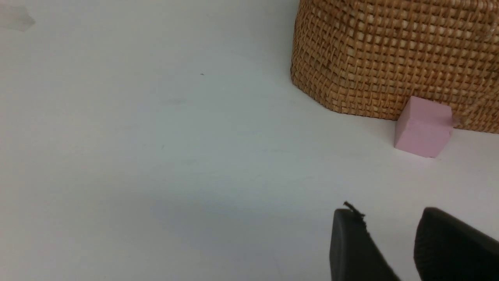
<question>If the image were mistakenly rotated a full 360 degrees, which side of centre would the basket at 383,51 land on, right or left?</question>
<answer>Right</answer>
<question>Suppose the image is cut in two down the middle and only the left piece is saved. Is the pink cube at 423,127 in the saved piece?</question>
<answer>No</answer>
